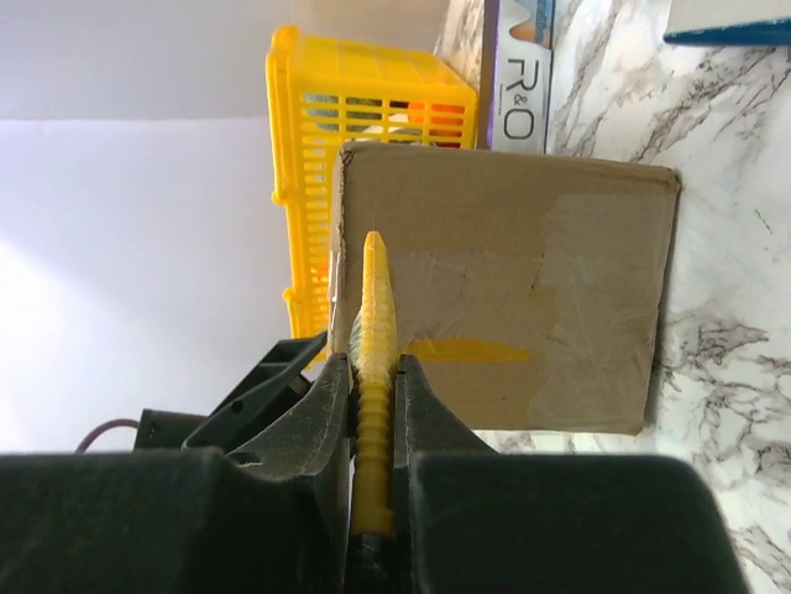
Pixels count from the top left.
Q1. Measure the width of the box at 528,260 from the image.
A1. 17.4 cm

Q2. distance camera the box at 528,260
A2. 24.3 cm

